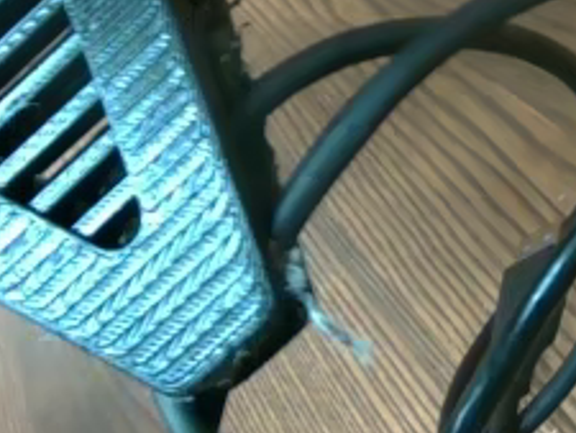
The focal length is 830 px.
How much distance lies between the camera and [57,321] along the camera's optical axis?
8.3 centimetres

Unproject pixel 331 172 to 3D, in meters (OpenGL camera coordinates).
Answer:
(0.005, 0.004, -0.086)

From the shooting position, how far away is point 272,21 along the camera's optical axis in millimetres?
372

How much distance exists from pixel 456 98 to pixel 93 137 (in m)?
0.20

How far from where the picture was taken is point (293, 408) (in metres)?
0.30

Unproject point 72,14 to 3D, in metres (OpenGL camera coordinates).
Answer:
(-0.021, 0.020, -0.082)

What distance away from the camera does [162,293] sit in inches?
3.20

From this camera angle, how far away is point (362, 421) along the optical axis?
27.0 cm

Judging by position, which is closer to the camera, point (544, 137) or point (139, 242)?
point (139, 242)

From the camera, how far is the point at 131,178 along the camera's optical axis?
82 millimetres

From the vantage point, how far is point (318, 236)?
0.31 metres

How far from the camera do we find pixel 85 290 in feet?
0.27

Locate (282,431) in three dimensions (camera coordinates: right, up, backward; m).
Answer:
(-0.001, -0.077, -0.298)

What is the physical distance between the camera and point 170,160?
0.08m

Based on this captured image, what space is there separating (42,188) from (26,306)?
0.01 m

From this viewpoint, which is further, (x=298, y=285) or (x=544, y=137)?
(x=544, y=137)

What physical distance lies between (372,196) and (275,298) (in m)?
0.22

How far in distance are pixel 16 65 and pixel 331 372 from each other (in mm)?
216

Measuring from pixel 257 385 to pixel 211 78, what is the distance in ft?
0.80

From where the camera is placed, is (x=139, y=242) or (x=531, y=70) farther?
(x=531, y=70)
